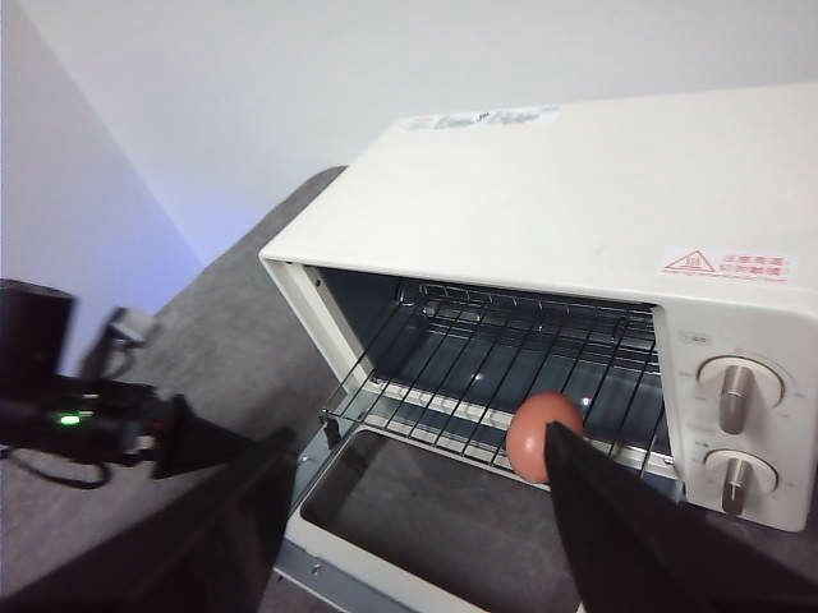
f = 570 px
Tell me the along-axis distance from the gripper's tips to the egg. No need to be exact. Looks like 218 millimetres.
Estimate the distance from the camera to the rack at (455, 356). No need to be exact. 543 millimetres from the camera.
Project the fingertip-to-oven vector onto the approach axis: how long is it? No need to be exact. I'd say 180 millimetres.
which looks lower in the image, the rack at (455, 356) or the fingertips In the image, the fingertips appear lower than the rack at (455, 356).
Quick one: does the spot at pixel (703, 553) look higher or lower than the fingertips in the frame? The spot at pixel (703, 553) is lower in the frame.
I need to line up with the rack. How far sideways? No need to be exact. 34 millimetres to the right, roughly.
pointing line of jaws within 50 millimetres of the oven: No.
